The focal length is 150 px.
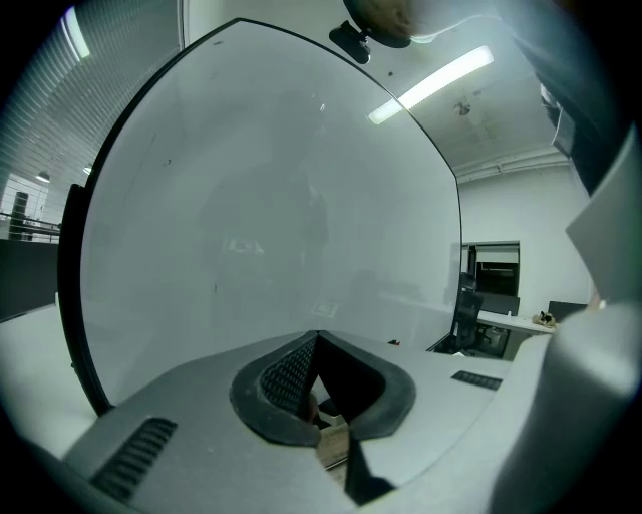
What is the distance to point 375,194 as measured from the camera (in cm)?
24.4

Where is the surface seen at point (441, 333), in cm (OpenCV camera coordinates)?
(47.6, 30.7, 46.5)

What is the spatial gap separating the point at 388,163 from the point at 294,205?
23.4 centimetres

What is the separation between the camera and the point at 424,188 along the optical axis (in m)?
0.348

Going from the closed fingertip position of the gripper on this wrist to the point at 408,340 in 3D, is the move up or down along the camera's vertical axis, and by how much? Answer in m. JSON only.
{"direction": "down", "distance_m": 0.165}

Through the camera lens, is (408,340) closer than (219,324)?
No

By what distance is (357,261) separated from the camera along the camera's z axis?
22.4 centimetres

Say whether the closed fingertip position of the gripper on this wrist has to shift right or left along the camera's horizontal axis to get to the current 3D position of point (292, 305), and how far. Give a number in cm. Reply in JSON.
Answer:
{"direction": "left", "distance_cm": 4.2}

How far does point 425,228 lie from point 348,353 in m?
0.393

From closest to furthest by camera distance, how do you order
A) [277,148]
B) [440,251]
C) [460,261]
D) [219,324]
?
1. [219,324]
2. [277,148]
3. [440,251]
4. [460,261]

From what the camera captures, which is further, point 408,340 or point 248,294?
point 408,340

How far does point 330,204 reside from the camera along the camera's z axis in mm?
198

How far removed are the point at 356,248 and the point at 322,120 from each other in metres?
0.209

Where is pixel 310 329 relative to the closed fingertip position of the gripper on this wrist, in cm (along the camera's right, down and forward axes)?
(-2.2, 4.3, 7.6)

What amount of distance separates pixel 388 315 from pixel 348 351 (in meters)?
0.241

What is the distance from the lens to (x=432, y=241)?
366mm

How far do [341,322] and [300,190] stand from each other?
0.629 ft

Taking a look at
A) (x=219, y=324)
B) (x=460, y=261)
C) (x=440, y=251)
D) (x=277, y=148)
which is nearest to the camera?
(x=219, y=324)

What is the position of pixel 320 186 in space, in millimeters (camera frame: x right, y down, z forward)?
(-1, -93, 190)

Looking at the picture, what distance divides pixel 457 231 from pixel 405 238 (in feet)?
1.584

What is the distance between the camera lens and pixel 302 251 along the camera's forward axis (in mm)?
179

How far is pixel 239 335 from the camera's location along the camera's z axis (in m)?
0.141

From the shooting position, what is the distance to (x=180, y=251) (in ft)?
0.372

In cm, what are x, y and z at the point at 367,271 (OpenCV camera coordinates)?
(7.5, 2.5, 23.6)

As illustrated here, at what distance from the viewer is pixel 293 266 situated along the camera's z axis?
0.570ft

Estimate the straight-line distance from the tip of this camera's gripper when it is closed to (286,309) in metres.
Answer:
0.078

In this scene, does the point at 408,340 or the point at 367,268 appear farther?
the point at 408,340
